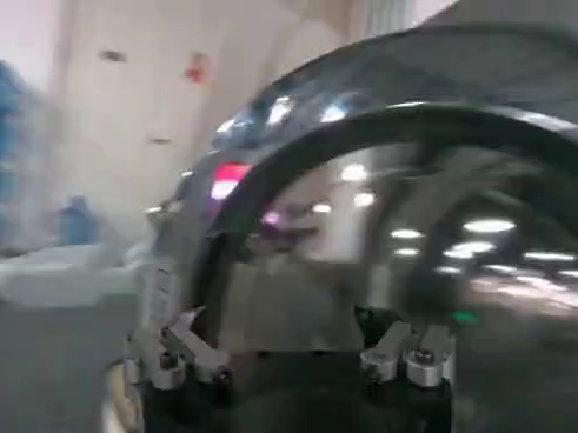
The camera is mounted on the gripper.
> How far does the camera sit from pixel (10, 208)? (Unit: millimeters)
about 2512 mm
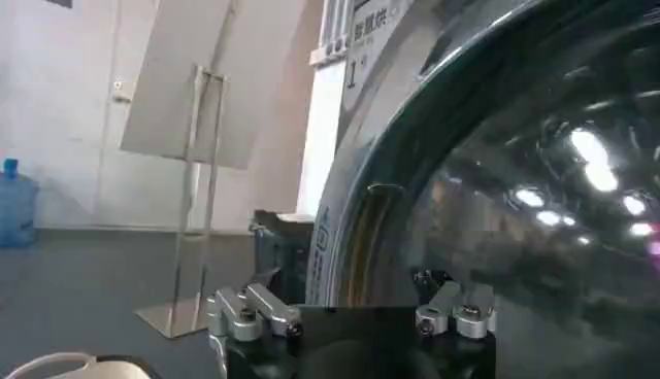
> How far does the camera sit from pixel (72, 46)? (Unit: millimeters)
about 2188 mm
